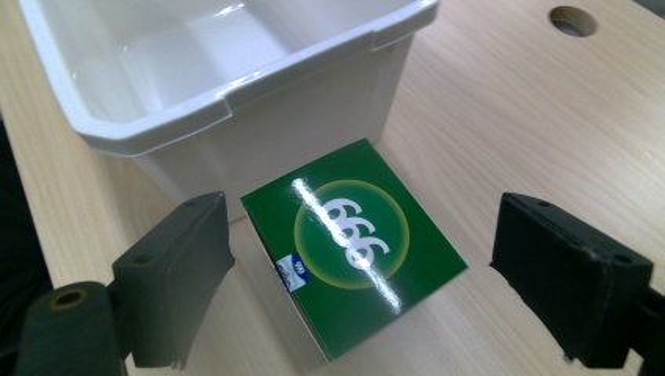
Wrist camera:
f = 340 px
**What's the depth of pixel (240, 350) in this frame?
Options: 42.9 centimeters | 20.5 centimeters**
20.5 centimeters

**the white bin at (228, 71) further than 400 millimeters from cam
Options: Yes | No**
No

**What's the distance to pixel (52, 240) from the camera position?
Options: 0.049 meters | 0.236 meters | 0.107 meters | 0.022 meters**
0.236 meters

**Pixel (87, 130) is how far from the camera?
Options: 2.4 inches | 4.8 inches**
4.8 inches

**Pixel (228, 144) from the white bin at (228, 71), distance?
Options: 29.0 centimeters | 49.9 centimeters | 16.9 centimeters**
16.9 centimeters

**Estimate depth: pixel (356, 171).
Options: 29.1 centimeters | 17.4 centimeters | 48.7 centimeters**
17.4 centimeters

